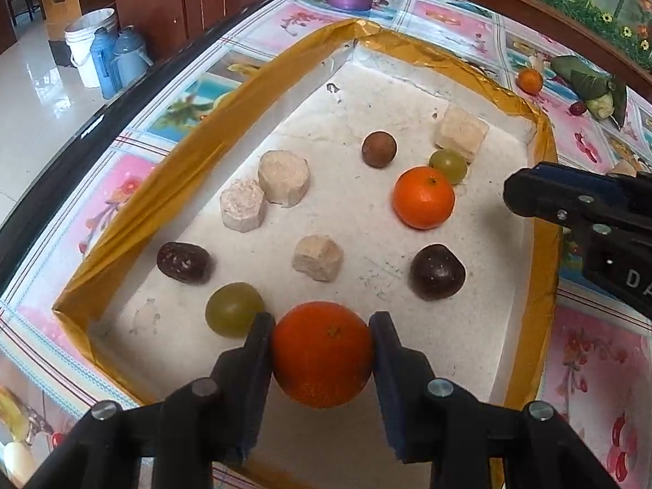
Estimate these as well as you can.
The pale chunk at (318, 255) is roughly 2.3 centimetres across.
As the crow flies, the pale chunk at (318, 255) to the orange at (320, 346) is 6.4 centimetres.
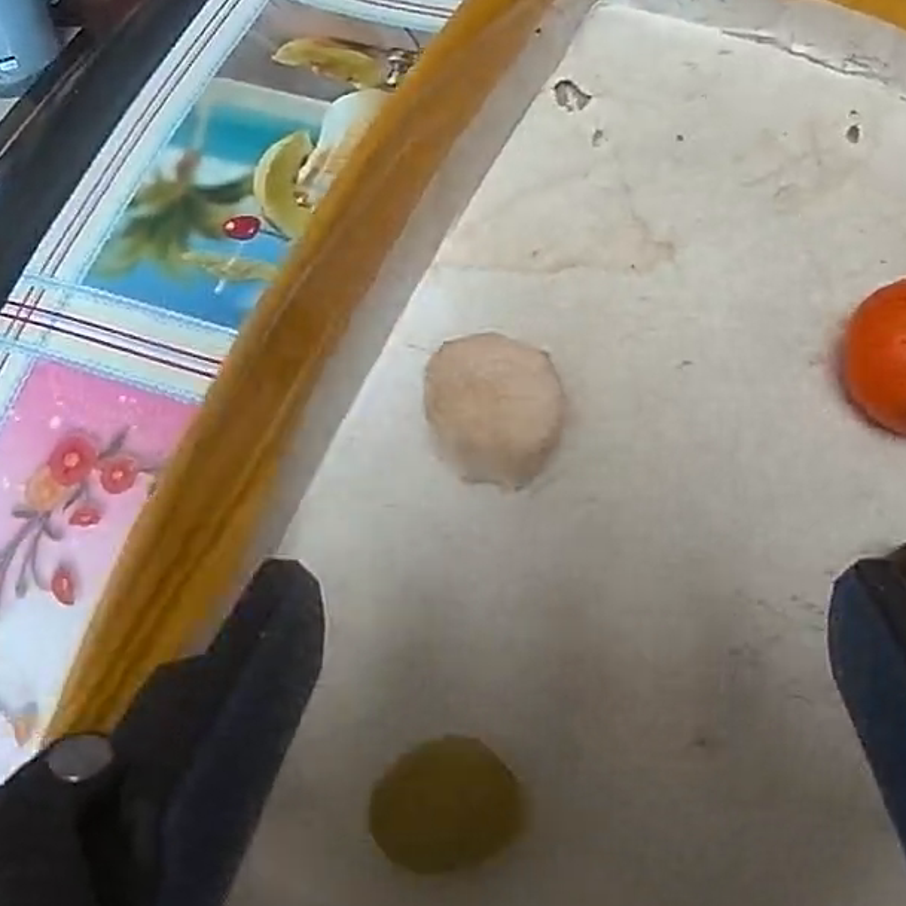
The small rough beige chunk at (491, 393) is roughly 2.8 centimetres across.
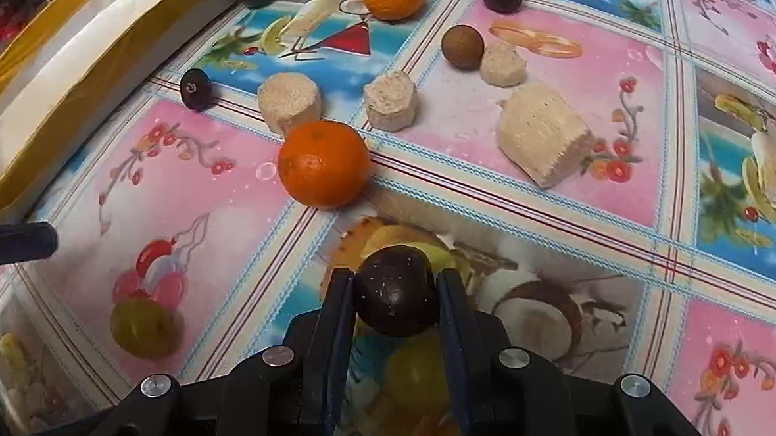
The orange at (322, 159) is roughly 3.5 centimetres across.
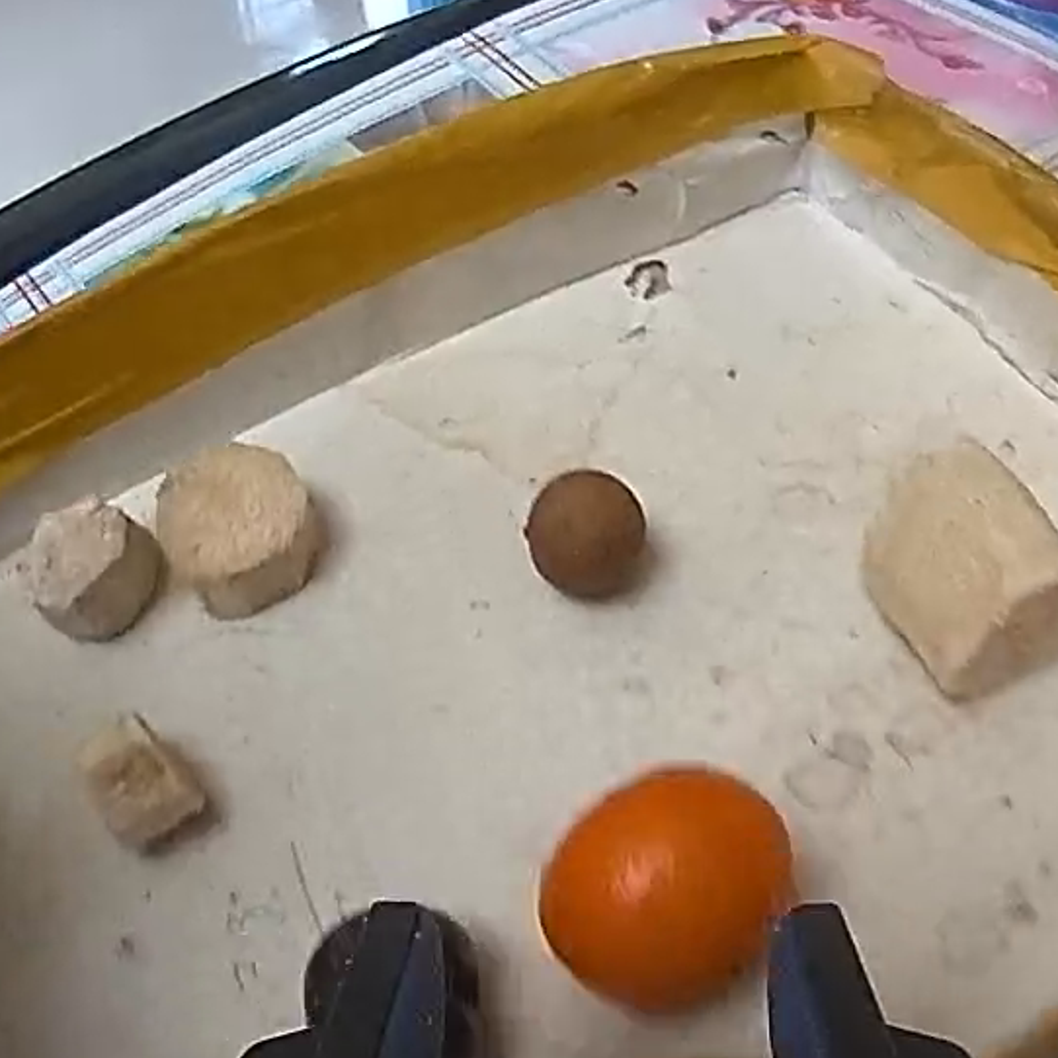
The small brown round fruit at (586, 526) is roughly 2.1 centimetres across.
